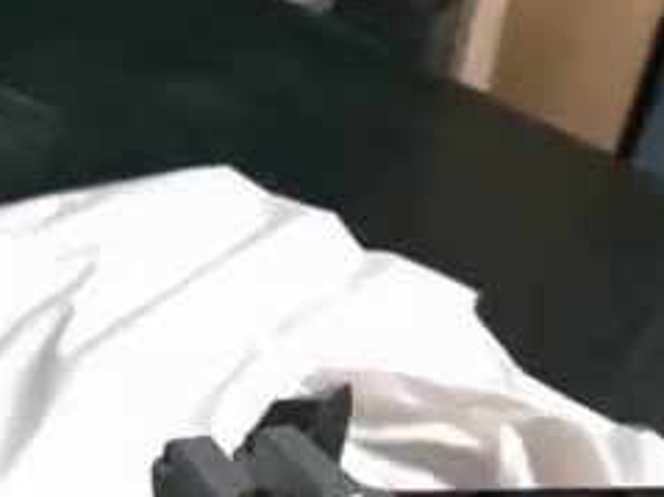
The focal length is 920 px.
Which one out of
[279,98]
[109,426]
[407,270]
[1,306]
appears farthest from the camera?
[279,98]

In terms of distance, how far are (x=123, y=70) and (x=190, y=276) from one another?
26.1 cm

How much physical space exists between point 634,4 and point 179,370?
1734 mm

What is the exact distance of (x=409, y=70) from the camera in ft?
2.395

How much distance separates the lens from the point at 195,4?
2.523ft

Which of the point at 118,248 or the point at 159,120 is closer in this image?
the point at 118,248

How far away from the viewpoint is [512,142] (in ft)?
2.125

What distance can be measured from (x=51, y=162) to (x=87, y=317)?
163 millimetres

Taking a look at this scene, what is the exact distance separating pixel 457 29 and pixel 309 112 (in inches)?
25.22

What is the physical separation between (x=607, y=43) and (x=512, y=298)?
1596mm

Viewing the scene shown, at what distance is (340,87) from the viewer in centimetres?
67.5

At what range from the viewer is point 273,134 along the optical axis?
0.590m

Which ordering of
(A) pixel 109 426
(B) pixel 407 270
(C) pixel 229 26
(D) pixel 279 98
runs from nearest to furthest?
(A) pixel 109 426 → (B) pixel 407 270 → (D) pixel 279 98 → (C) pixel 229 26

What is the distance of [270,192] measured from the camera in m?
0.527

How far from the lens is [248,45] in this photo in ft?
2.339

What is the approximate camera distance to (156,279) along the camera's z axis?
16.66 inches

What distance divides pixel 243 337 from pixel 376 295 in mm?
65

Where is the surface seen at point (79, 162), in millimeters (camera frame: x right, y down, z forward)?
(-134, -48, 522)

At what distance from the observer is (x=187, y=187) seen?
481mm

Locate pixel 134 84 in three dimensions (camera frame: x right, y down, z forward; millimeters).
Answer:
(-126, -108, 617)

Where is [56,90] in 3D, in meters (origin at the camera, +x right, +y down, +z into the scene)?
(-0.166, -0.098, 0.589)

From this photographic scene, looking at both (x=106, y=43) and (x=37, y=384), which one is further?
(x=106, y=43)

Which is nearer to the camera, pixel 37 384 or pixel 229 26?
pixel 37 384
